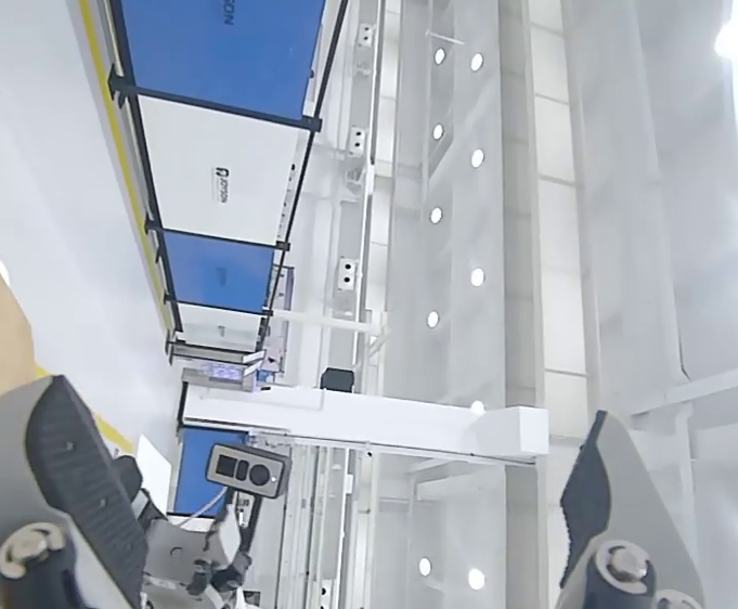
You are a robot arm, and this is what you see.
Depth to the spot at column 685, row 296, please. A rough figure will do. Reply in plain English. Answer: Close to 26 feet.
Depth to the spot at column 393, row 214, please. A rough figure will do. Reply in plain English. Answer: Close to 36 feet.
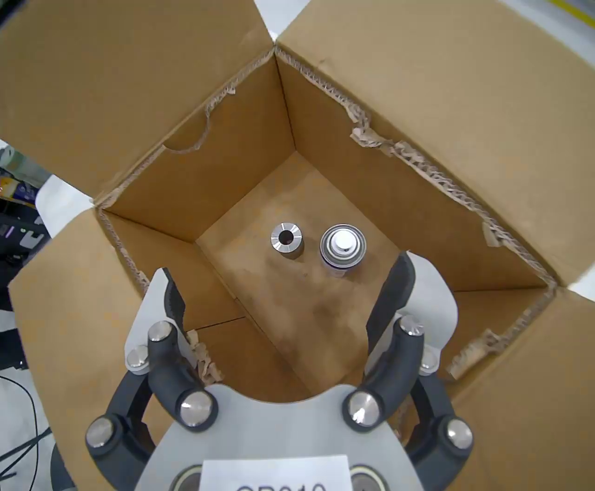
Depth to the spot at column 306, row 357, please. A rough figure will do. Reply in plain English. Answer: Close to 1 foot.
